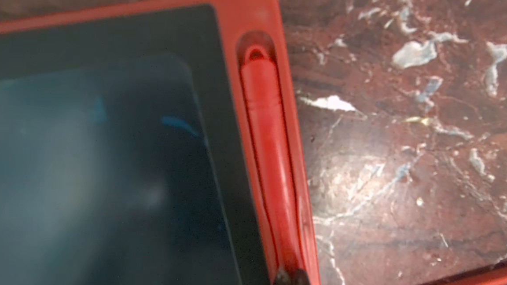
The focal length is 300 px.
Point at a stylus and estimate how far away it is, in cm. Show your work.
Pixel: (266, 144)
Edge pixels: (255, 44), (287, 270)
Size in the image = √((287 − 255)² + (270 − 44)²) = 228 px
Physical size ≈ 6.5 cm
Distance = focal length × physical size ÷ size in the image = 300 × 6.5 ÷ 228 = 8.6 cm
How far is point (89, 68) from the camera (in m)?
0.072
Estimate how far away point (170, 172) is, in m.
0.082
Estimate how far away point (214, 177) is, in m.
0.084
